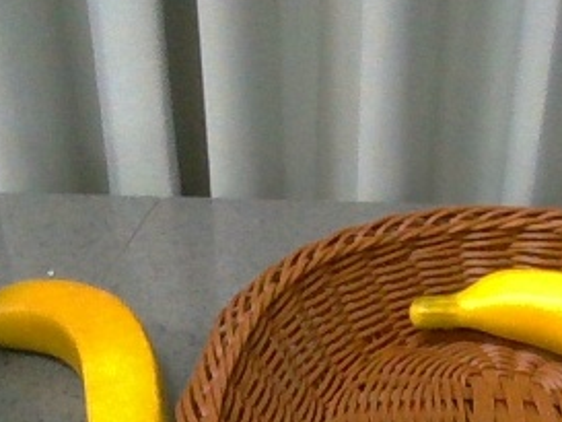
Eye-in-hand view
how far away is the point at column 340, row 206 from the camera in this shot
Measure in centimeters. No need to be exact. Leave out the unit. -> 63
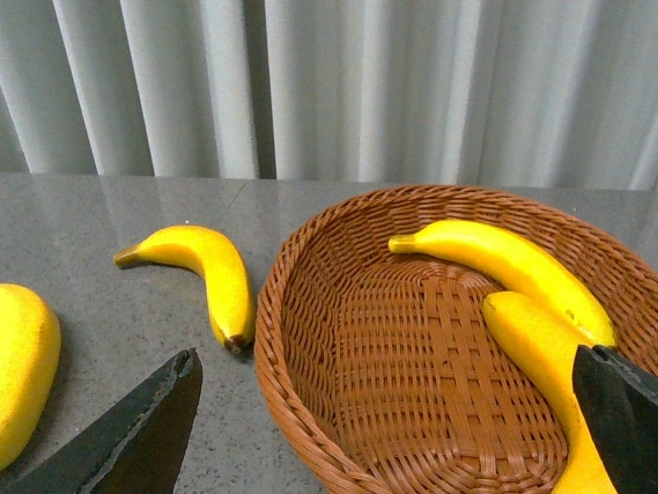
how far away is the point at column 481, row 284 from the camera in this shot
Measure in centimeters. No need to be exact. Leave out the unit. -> 38
